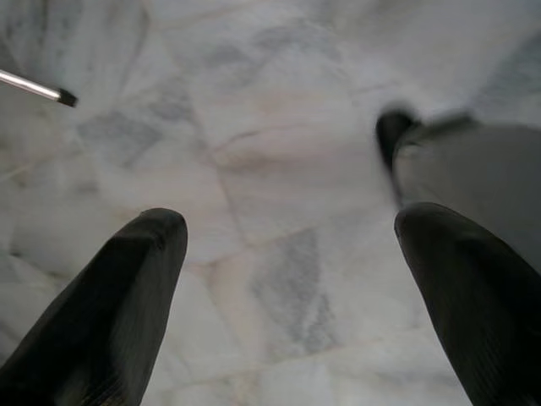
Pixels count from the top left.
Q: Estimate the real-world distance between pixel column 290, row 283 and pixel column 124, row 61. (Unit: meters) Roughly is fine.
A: Estimated: 0.52 metres.
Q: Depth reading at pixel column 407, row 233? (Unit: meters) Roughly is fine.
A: Depth: 0.10 metres.
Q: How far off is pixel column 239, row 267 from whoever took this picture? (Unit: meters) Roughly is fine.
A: 0.67 metres, roughly.
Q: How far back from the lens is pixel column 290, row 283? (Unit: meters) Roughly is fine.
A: It's about 0.65 metres away.
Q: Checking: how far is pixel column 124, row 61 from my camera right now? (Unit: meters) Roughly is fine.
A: Approximately 0.64 metres.
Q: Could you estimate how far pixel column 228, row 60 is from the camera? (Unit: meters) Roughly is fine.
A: It's 0.59 metres away.
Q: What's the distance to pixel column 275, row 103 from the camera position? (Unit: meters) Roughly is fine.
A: It's 0.59 metres away.
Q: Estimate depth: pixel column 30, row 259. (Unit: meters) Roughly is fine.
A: Pixel column 30, row 259 sits about 0.84 metres away.
